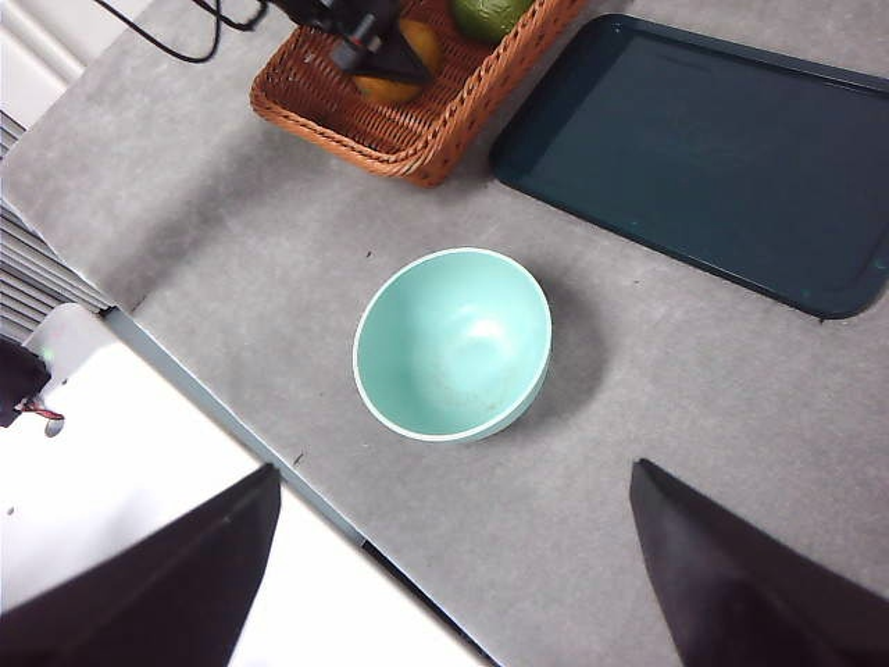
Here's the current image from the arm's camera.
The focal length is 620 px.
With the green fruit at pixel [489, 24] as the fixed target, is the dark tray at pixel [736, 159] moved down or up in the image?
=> up
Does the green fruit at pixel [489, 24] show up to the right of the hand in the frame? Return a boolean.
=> True
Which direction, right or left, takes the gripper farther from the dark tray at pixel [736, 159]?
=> left
